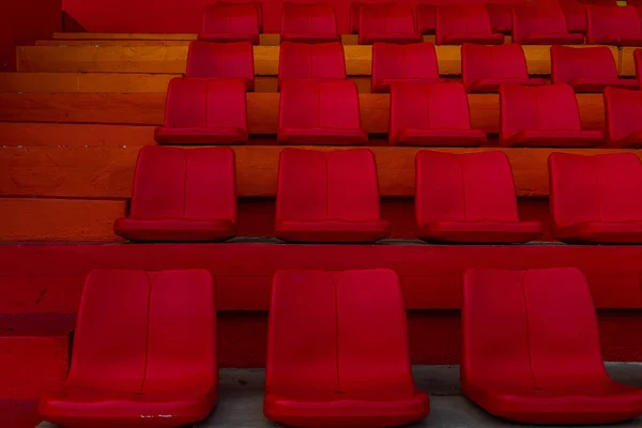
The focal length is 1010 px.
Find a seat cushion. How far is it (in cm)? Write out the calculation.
Position in the image: (480, 231)
Opposite edges: (417, 232), (541, 230)
Apparent size = sqrt((541 - 417)**2 + (232 - 230)**2) = 124 px
Actual size ~ 40.0 cm
Distance from the camera = focal length * actual size / apparent size = 1010 * 40.0 / 124 = 325.8 cm
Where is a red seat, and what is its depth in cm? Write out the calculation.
Position in the image: (469, 199)
Opposite edges: (416, 176), (540, 232)
Apparent size = sqrt((540 - 416)**2 + (232 - 176)**2) = 136 px
Actual size ~ 47.5 cm
Distance from the camera = focal length * actual size / apparent size = 1010 * 47.5 / 136 = 352.8 cm
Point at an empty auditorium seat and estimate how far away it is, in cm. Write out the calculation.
Position in the image: (340, 352)
Opposite edges: (304, 271), (370, 427)
Apparent size = sqrt((370 - 304)**2 + (427 - 271)**2) = 169 px
Actual size ~ 48.1 cm
Distance from the camera = focal length * actual size / apparent size = 1010 * 48.1 / 169 = 287.5 cm
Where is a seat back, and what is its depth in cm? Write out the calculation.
Position in the image: (530, 329)
Opposite edges: (462, 314), (599, 346)
Apparent size = sqrt((599 - 462)**2 + (346 - 314)**2) = 141 px
Actual size ~ 40.8 cm
Distance from the camera = focal length * actual size / apparent size = 1010 * 40.8 / 141 = 292.3 cm
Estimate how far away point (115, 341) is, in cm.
285.1
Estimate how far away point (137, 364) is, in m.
2.845
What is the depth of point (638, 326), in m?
3.293
